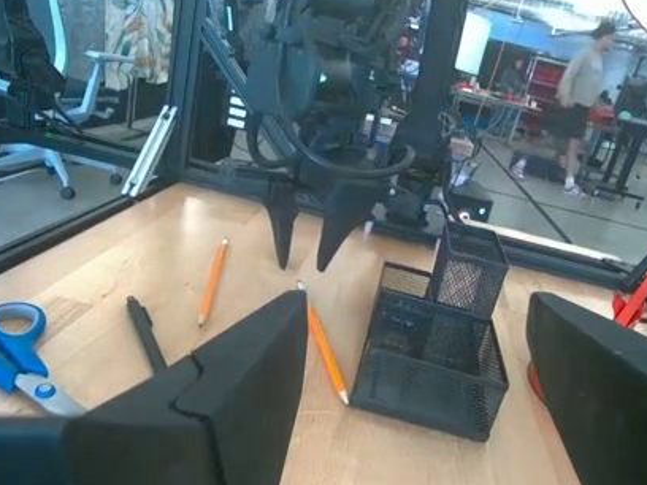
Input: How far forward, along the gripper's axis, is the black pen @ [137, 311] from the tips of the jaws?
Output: 11.2 inches
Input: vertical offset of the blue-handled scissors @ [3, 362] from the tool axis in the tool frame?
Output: Down 5.7 inches
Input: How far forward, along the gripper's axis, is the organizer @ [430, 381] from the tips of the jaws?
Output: 8.8 inches
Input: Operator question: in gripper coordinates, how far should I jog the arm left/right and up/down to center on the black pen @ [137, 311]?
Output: Left 7.8 inches; down 6.1 inches
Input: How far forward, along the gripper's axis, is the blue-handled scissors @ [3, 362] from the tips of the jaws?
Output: 7.6 inches
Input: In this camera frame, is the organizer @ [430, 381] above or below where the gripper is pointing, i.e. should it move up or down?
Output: Down
